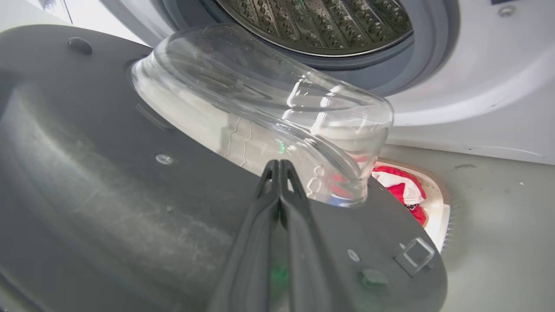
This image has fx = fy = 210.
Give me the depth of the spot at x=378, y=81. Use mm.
Roughly 315 mm.
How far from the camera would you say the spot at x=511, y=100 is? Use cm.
About 21 cm.
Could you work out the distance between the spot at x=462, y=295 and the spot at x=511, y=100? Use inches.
Looks like 18 in.
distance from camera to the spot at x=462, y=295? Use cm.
Its depth is about 44 cm.
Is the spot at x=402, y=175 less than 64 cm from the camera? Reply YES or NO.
YES
